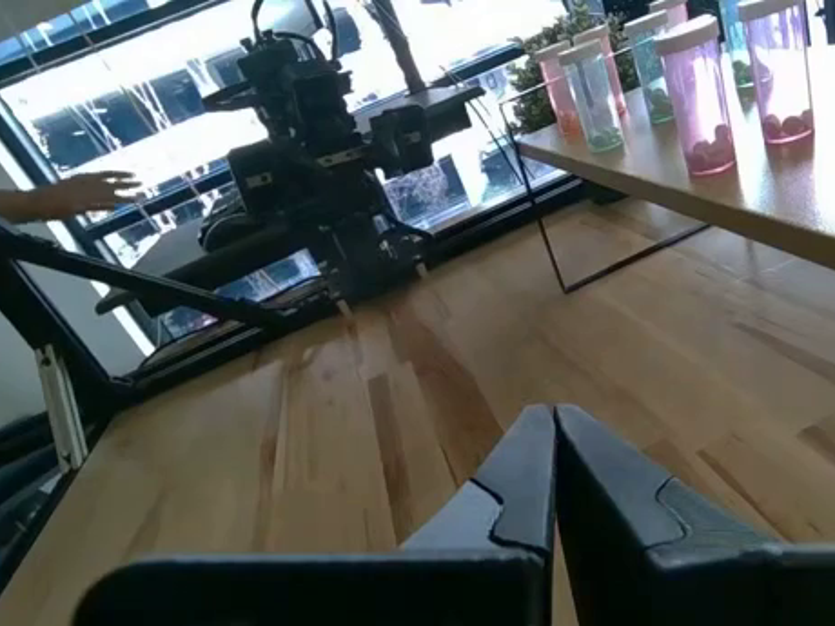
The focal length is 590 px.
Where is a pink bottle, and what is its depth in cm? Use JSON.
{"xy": [687, 44], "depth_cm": 24.0}
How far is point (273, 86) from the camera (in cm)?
57.4
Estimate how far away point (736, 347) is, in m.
0.396
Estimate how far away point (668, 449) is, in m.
0.338
